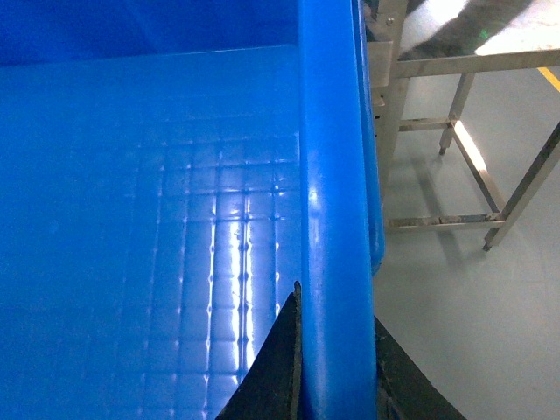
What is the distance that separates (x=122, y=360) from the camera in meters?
0.228

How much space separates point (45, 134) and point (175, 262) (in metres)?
0.160

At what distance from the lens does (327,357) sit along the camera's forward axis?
0.071 metres

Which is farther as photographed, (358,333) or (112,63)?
(112,63)

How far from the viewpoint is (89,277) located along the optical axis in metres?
0.247

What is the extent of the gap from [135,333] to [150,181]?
11.0 cm

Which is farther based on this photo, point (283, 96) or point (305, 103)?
point (283, 96)

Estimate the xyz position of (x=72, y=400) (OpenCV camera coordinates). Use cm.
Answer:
(-13.6, 11.7, 22.4)

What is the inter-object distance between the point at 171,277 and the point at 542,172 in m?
1.025

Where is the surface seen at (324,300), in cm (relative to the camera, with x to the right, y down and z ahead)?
(0.8, 1.8, 7.5)

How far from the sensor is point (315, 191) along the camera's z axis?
0.082 metres

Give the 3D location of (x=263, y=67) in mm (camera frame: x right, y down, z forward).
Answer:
(-17, -121, 282)

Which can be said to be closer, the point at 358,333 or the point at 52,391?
the point at 358,333

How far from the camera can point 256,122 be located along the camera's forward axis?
0.269 metres

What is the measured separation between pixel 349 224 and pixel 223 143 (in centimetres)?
20.6

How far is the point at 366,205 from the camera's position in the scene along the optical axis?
0.081 m

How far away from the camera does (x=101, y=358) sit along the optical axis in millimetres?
230

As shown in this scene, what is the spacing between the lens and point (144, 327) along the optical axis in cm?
23.4

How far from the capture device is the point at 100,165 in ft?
0.894

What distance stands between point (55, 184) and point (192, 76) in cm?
13.7

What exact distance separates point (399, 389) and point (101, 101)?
310 millimetres
